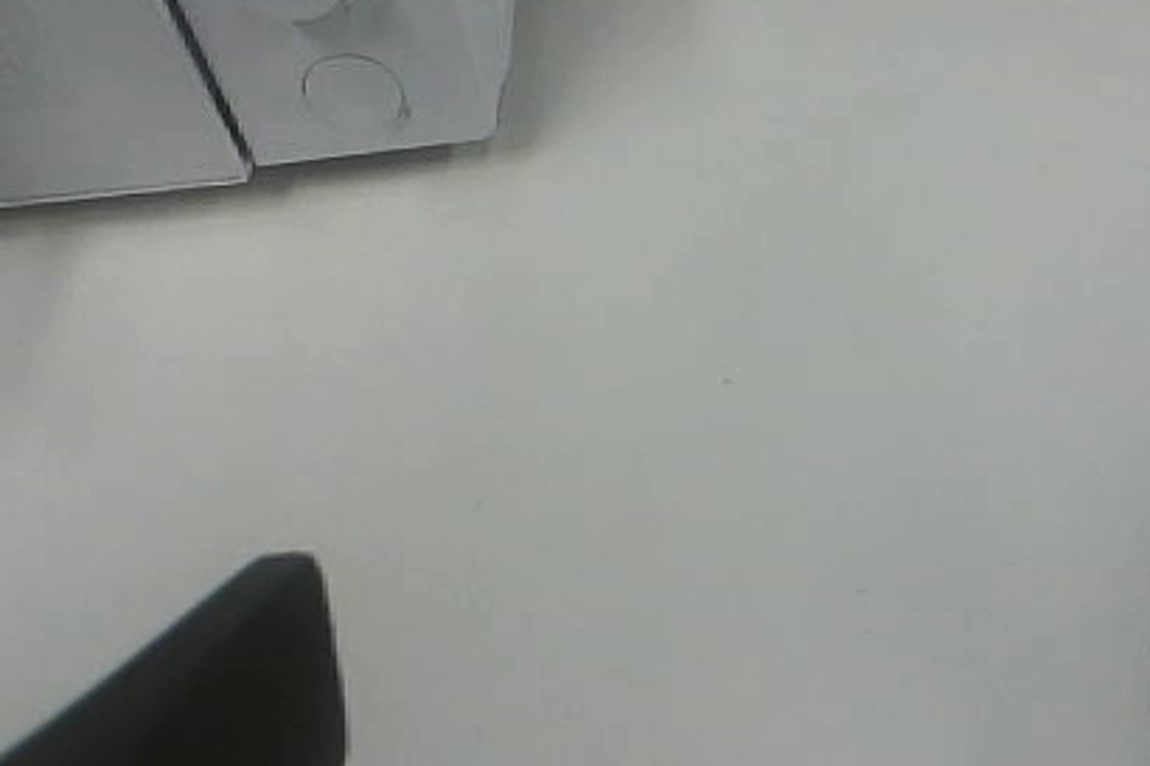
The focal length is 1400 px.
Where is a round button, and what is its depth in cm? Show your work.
Location: (354, 93)
Edge pixels: (307, 95), (405, 95)
Size in pixels = 405 − 307 = 98 px
Physical size ≈ 3.4 cm
Distance = focal length × physical size ÷ size in pixels = 1400 × 3.4 ÷ 98 = 48.6 cm
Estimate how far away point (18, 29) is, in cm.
46.9
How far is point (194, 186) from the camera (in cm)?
51.8
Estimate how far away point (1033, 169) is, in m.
0.491
